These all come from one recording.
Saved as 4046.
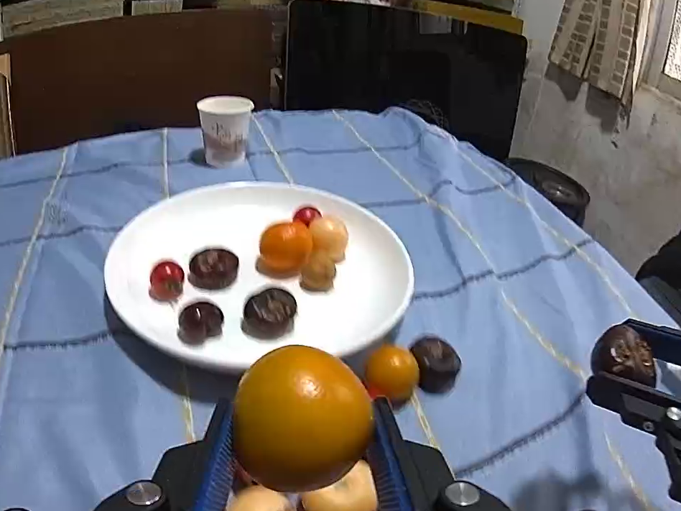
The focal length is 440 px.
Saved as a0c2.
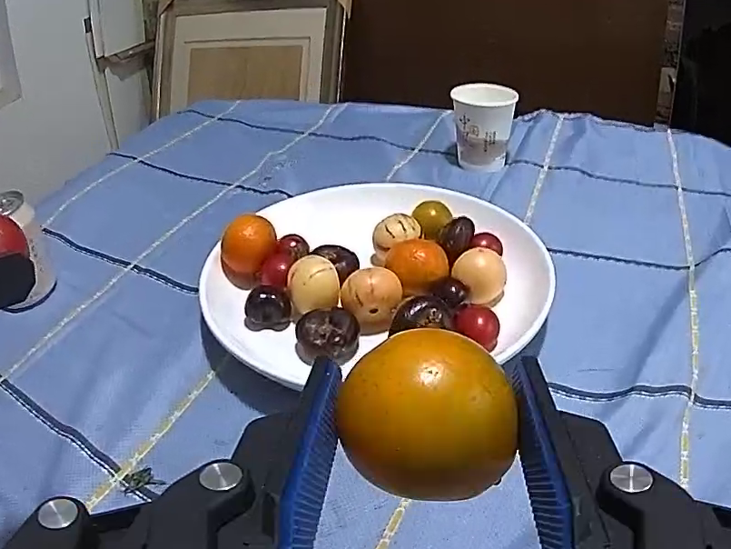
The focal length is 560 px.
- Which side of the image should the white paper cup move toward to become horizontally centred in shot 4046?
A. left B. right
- B.
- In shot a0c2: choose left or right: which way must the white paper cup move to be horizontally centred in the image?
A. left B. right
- A.
